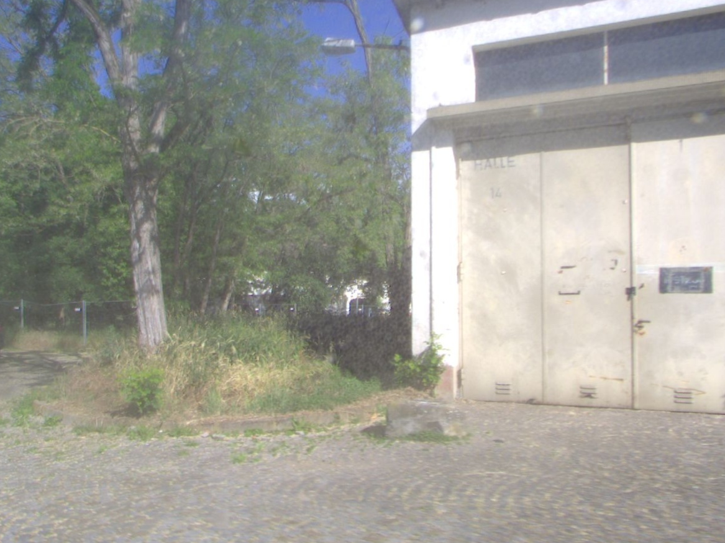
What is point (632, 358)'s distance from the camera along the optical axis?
801cm

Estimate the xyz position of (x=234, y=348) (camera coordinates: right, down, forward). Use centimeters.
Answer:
(-202, 116, 940)

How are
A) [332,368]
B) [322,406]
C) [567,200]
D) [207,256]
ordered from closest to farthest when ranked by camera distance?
[322,406] → [567,200] → [332,368] → [207,256]

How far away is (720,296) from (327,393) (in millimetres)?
5060

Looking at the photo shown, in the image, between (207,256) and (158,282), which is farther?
(207,256)

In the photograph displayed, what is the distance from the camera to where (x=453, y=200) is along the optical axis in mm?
8766

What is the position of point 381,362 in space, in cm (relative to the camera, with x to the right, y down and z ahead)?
(38, 186, 1293)

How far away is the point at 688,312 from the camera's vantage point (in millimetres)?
7862

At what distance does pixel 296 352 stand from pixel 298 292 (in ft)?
104

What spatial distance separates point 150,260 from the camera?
10037 mm

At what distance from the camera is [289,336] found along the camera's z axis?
1110 centimetres

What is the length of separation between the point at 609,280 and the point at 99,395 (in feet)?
24.3

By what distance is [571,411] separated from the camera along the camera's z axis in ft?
26.4

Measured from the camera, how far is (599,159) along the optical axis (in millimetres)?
8275

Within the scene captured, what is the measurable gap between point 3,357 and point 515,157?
18793 millimetres

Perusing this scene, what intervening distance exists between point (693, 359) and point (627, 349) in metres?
0.72

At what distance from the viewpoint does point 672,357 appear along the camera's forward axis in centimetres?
786

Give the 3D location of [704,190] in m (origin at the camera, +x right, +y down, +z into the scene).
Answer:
(4.14, -0.94, 7.88)

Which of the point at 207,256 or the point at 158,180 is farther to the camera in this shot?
the point at 207,256

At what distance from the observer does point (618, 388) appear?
803cm

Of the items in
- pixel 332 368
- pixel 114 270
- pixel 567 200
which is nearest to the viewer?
pixel 567 200

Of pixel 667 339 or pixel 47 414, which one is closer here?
pixel 667 339

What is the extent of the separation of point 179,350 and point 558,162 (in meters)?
5.97
